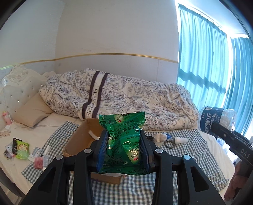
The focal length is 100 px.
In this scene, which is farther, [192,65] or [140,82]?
[192,65]

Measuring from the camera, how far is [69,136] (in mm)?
545

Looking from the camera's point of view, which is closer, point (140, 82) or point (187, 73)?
point (140, 82)

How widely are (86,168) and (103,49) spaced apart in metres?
1.490

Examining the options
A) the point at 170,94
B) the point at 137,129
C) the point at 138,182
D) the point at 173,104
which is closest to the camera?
the point at 137,129

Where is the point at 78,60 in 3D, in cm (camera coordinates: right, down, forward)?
(-68.1, -74.9, 128.2)

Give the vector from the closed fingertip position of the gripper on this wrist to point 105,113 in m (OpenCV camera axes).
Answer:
(-0.126, 0.002, 0.576)

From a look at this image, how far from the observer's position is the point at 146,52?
1.182m

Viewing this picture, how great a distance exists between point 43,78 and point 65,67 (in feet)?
1.437

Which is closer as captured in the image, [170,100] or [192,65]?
[170,100]

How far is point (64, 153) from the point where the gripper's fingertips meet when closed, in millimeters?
288

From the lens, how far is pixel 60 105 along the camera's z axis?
2.316ft

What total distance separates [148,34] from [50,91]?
4.676ft

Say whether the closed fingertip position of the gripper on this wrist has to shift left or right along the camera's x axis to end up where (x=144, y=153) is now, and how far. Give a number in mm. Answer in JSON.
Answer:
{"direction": "right", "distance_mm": 20}

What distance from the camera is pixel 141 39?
111.4 cm

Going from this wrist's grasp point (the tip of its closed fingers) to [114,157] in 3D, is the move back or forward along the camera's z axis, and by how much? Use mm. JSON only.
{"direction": "back", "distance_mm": 36}

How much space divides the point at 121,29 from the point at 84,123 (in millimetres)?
1376

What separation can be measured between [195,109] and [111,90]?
2.698 feet

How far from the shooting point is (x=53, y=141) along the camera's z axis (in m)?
0.467

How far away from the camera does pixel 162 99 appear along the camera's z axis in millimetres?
827

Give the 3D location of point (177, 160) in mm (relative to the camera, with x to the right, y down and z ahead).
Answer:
(48, 46, 66)

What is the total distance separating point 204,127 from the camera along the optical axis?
0.462ft

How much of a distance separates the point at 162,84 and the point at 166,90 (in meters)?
0.136

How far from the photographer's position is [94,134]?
0.549 meters

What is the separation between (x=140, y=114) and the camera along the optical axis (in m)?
0.120

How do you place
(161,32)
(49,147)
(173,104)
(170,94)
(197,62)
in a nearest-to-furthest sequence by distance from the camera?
1. (49,147)
2. (173,104)
3. (170,94)
4. (161,32)
5. (197,62)

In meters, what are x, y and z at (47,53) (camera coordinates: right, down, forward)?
(-1.251, -0.915, 1.072)
